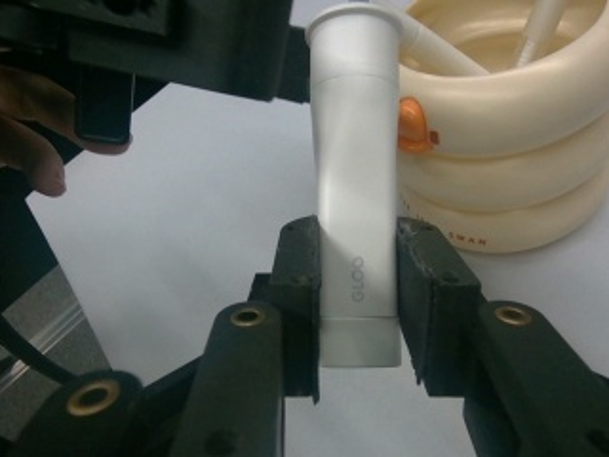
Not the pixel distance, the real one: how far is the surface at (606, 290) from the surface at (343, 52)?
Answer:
approximately 6.4 in
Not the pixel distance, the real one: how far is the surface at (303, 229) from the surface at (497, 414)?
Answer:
approximately 1.9 in
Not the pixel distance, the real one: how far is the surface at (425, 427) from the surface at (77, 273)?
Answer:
approximately 10.8 in
